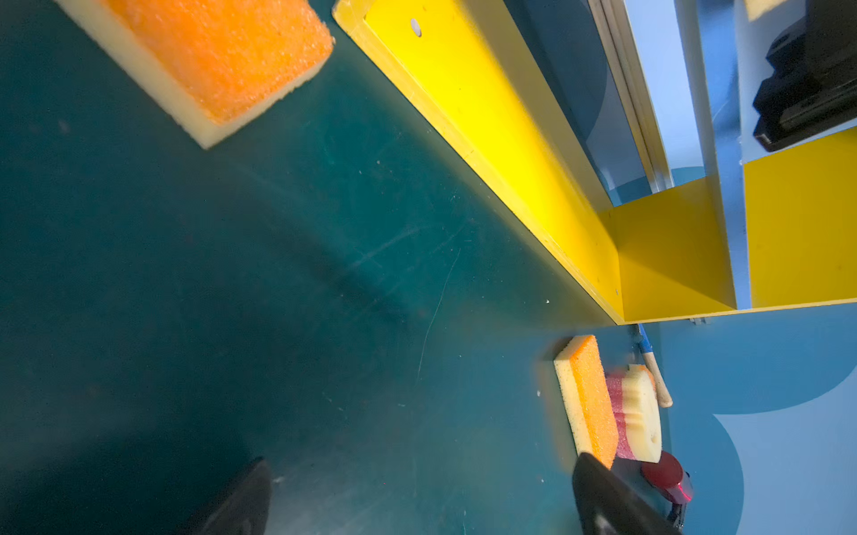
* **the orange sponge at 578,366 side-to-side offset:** Right: 14.8 centimetres.
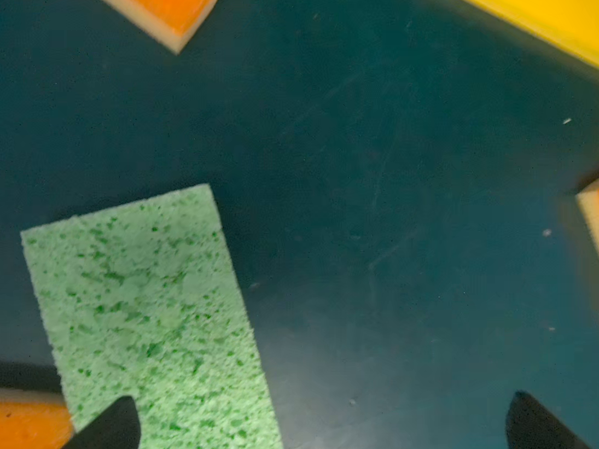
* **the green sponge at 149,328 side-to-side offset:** Left: 6.6 centimetres.
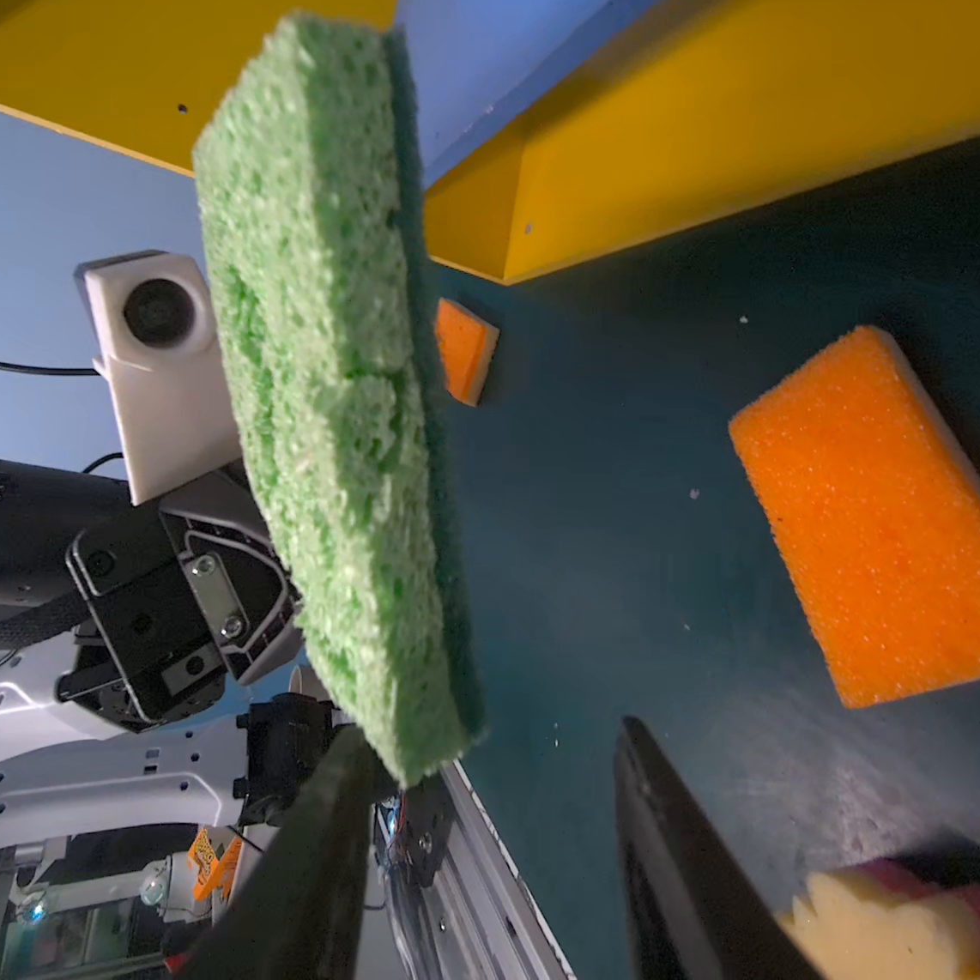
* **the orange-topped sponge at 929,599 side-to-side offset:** Right: 14.8 centimetres.
